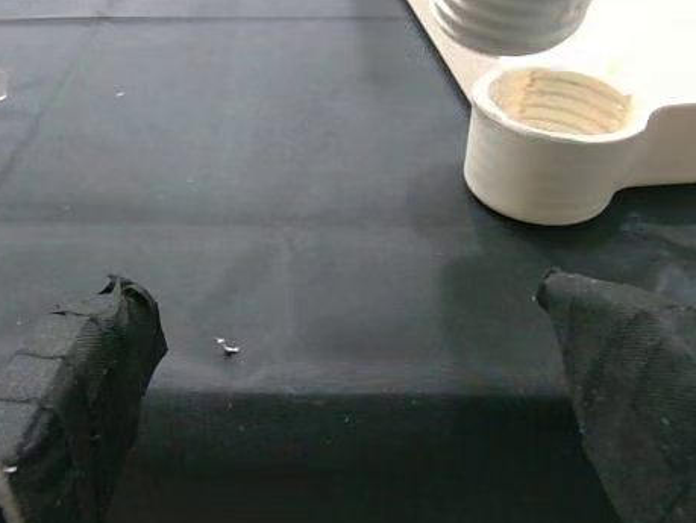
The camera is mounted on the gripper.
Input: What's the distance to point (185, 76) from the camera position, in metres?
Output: 0.315 metres
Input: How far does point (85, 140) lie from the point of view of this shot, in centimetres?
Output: 26.7 centimetres
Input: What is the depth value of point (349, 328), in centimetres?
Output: 18.8 centimetres
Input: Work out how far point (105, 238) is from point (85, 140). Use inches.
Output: 2.9 inches
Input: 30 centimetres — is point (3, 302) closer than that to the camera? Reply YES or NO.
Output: YES
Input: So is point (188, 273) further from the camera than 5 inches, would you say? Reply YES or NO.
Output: YES
